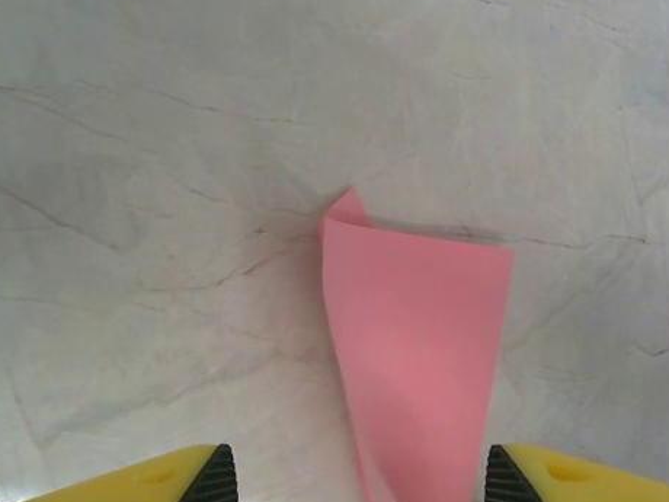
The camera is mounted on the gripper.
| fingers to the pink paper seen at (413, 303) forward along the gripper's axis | 10 centimetres |
